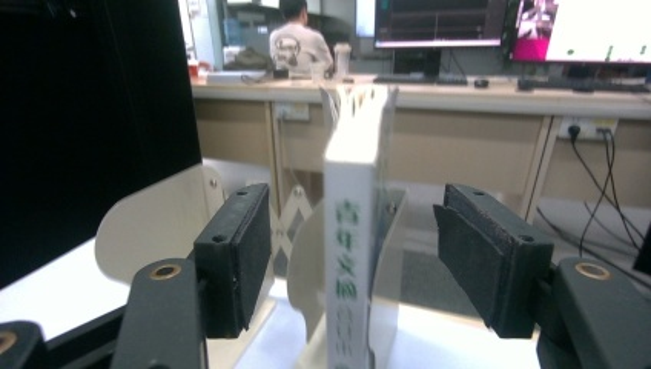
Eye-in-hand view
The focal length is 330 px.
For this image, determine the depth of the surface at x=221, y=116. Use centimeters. 171.3 centimeters.
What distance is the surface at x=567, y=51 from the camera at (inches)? 56.1 inches.
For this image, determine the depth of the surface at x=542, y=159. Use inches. 51.2 inches.
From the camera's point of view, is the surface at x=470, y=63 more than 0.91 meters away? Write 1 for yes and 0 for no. 1
